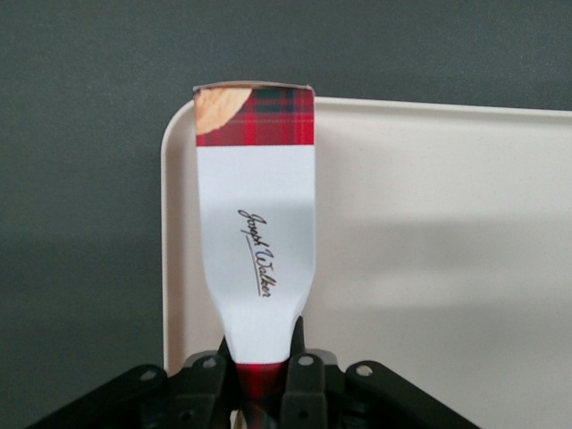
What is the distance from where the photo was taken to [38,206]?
0.20 meters

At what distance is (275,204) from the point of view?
0.363ft

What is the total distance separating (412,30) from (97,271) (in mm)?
225

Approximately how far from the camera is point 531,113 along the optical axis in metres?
0.19

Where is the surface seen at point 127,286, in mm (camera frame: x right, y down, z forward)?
(-95, 40, 204)

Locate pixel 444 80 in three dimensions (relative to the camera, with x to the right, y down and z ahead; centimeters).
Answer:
(8.8, -7.8, 19.4)

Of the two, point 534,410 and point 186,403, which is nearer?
point 186,403

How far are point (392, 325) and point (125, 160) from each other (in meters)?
0.18

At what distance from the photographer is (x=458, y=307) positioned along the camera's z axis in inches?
8.31

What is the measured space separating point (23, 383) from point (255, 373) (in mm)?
183

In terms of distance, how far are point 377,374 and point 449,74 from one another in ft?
0.55

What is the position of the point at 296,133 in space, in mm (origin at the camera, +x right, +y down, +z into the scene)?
(2, -26, 107)

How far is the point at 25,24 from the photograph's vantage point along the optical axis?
0.18 meters

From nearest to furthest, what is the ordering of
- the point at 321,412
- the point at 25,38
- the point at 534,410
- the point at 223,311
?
the point at 321,412
the point at 223,311
the point at 25,38
the point at 534,410

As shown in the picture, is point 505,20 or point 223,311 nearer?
point 223,311

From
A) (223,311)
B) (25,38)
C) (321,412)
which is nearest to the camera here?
(321,412)

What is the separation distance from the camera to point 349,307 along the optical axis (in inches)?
8.20

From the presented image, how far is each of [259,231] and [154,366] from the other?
5.7cm

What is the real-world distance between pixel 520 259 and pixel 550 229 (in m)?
0.03

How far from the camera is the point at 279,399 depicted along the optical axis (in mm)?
119

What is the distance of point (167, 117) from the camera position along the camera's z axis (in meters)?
0.19

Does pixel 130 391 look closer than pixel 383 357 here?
Yes

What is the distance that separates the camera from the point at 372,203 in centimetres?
20.1
